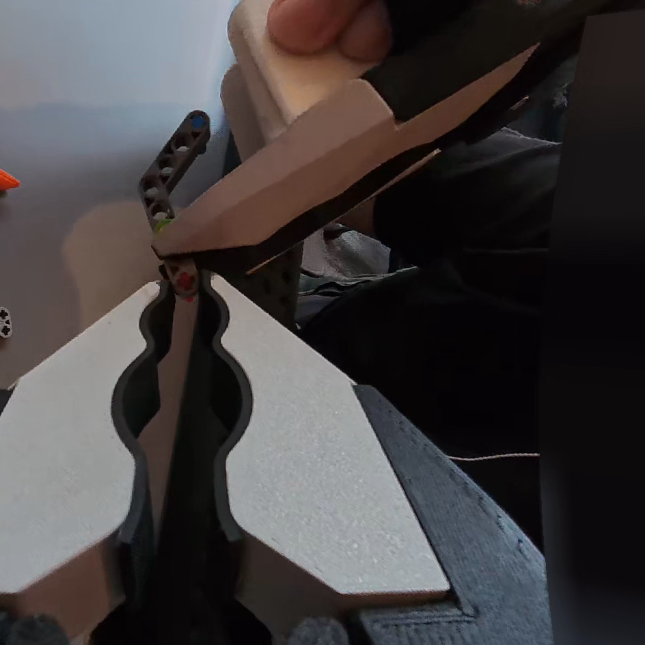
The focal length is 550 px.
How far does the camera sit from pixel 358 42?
0.137 meters

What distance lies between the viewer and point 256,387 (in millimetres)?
95

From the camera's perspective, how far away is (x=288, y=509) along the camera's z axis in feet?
0.244

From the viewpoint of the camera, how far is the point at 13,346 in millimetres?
249

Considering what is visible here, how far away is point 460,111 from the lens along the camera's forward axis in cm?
15.1

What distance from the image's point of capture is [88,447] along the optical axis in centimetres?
7.7
